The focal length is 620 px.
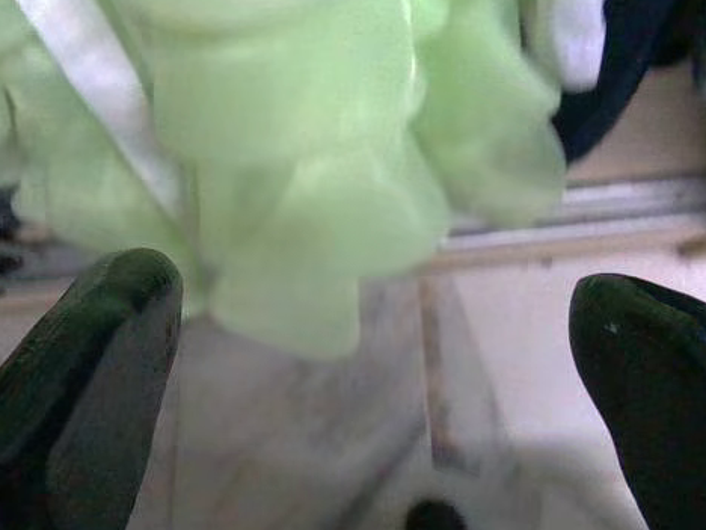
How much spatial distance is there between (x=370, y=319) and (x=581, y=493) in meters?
0.288

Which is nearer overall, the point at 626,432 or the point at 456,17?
the point at 626,432

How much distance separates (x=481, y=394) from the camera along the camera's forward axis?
671 mm

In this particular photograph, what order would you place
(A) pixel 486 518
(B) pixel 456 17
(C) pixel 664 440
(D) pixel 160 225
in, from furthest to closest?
(A) pixel 486 518 → (D) pixel 160 225 → (B) pixel 456 17 → (C) pixel 664 440

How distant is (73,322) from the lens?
72mm

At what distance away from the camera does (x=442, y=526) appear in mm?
650

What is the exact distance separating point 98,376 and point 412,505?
643 millimetres

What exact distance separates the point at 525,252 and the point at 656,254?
7.03 inches

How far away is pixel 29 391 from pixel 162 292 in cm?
3.0

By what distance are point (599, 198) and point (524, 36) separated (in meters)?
0.396

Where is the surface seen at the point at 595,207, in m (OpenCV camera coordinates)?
(0.242, -0.057, 0.615)

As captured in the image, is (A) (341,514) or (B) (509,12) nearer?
(B) (509,12)

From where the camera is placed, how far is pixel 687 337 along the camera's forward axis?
7.5 centimetres

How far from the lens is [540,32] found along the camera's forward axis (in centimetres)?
25.9

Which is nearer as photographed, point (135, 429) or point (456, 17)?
point (135, 429)

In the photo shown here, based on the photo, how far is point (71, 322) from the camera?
0.072 meters

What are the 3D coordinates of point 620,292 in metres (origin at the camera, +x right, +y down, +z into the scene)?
(0.039, 0.004, 0.090)

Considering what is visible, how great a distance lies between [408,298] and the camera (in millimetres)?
688

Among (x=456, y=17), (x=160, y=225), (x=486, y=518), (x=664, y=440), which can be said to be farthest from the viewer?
(x=486, y=518)

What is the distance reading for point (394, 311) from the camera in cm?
68.7

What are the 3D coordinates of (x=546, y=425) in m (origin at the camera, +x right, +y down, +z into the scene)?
(0.208, 0.172, 0.665)

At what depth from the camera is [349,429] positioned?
2.191 feet

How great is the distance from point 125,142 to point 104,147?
0.059ft
